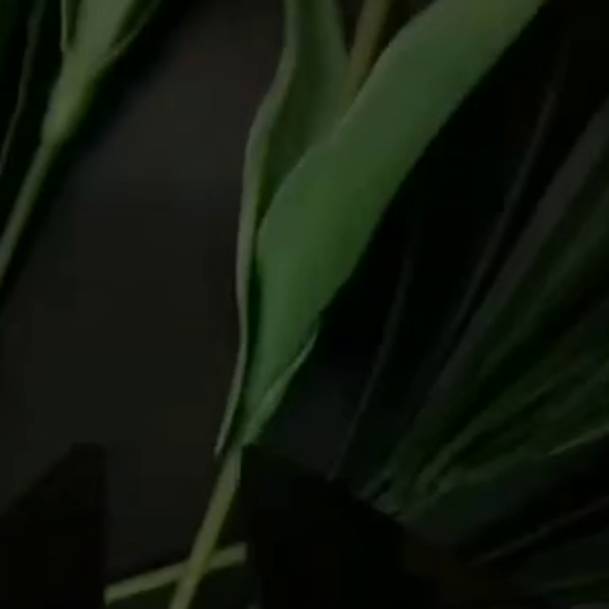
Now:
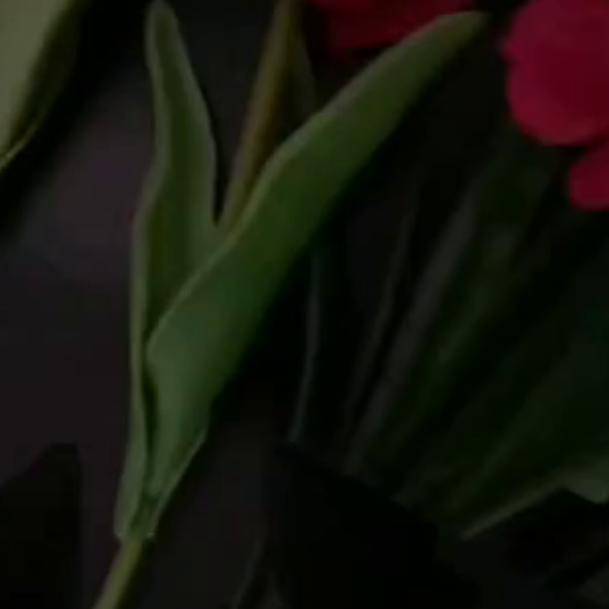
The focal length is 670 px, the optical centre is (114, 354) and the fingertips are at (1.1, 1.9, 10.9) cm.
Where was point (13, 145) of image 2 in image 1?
[118, 42]
